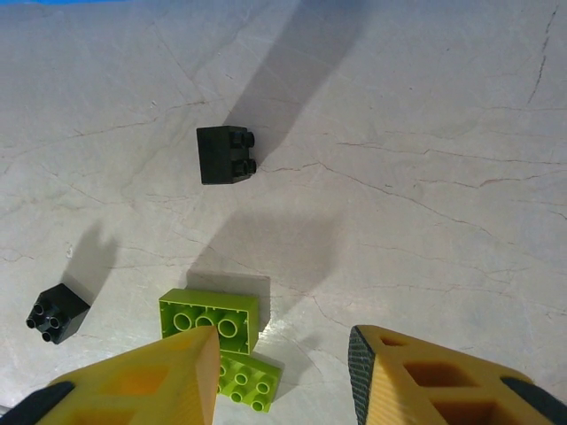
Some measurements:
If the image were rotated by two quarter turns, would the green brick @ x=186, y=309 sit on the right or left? Right.
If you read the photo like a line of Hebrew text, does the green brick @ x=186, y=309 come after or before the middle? After.
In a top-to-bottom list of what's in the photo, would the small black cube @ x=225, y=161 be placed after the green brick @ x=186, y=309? No.
